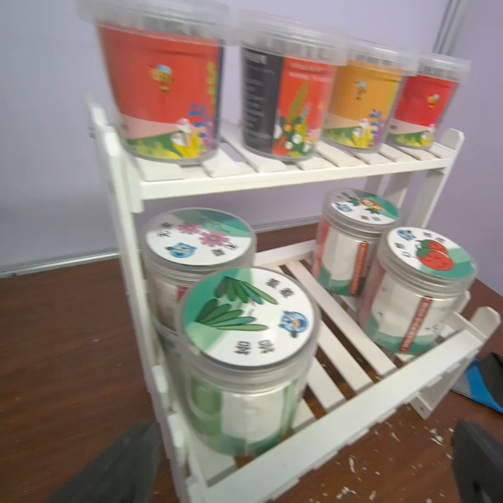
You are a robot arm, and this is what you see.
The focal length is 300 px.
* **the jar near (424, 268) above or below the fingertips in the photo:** above
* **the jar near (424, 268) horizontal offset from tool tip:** 0.10 meters right
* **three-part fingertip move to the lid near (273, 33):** 0.01 meters left, then 0.12 meters up, then 0.12 meters forward
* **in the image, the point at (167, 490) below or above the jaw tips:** below
